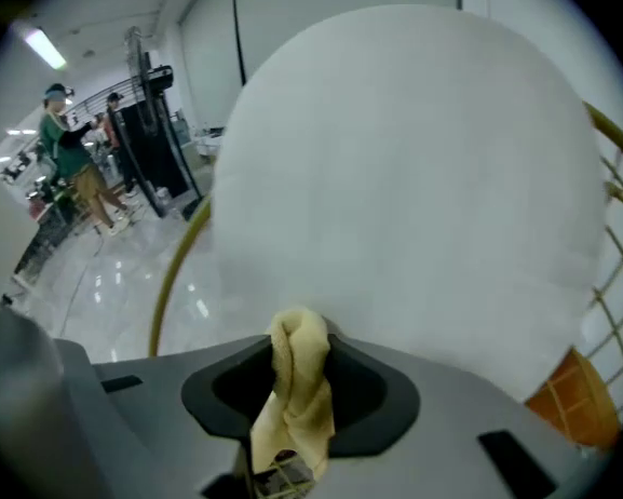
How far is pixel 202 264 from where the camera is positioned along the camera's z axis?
2.797ft

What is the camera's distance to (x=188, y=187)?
151.8 cm

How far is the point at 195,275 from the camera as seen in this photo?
79.9 centimetres

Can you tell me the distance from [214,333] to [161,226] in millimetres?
1186

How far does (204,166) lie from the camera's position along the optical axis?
2.108 metres

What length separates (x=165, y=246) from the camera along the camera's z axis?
95.4 cm

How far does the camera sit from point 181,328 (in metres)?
0.596

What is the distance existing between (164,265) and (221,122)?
2142 millimetres

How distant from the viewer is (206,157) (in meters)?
2.279

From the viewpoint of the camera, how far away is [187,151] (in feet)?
6.231

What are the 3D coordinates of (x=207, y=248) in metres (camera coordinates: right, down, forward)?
(-0.659, -0.008, 0.931)

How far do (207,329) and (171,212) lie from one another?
120.7 centimetres

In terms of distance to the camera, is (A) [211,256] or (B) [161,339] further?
(A) [211,256]

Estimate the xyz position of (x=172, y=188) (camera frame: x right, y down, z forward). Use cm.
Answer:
(-149.1, -67.7, 137.5)

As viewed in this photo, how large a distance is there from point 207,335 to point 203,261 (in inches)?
17.79
